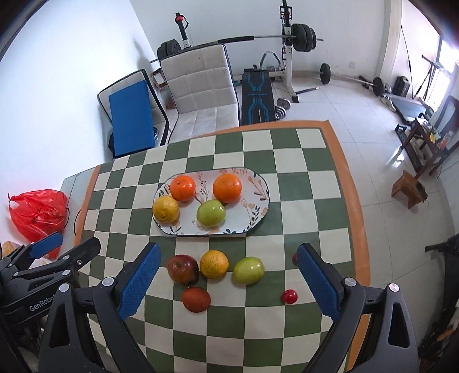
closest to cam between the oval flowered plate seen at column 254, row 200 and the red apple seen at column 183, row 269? red apple
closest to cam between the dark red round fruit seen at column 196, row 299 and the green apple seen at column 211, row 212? dark red round fruit
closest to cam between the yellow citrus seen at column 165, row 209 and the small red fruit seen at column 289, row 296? small red fruit
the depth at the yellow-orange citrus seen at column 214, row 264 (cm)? 30.0
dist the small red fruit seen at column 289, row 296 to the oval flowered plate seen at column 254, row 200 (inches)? 8.5
